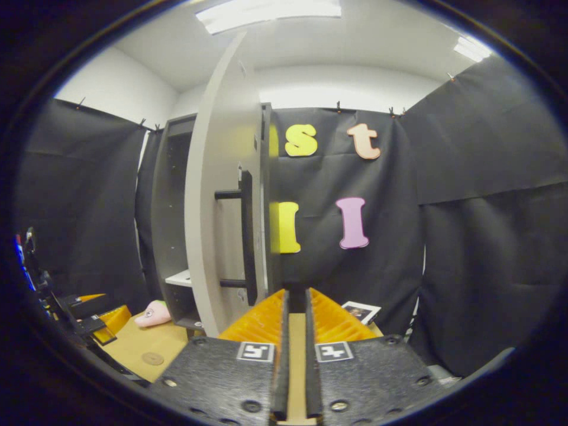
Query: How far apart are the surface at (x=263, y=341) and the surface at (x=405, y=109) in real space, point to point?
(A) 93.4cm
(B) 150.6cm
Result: B
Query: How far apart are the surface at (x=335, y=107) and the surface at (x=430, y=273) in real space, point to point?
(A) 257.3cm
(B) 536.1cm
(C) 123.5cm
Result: C
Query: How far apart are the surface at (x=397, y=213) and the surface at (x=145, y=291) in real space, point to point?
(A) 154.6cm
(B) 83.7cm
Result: A
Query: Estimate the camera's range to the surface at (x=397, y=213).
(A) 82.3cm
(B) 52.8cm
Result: A
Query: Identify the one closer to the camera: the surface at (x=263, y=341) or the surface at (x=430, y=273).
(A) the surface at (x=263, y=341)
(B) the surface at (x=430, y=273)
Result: A
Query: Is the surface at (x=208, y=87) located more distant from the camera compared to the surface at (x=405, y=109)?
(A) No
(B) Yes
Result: A
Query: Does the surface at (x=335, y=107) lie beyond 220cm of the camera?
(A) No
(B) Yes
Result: A
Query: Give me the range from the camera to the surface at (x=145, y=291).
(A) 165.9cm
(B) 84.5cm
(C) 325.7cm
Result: B
